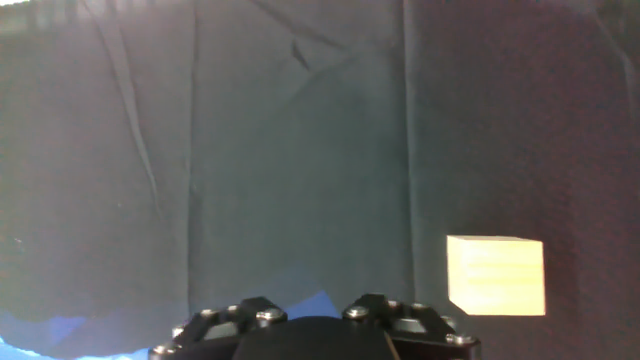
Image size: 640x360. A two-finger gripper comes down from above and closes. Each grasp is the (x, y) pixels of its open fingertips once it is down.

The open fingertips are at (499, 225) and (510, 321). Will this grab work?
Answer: Yes

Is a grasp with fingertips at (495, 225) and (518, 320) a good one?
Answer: Yes

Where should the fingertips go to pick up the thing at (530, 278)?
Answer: [[468, 319], [501, 226]]

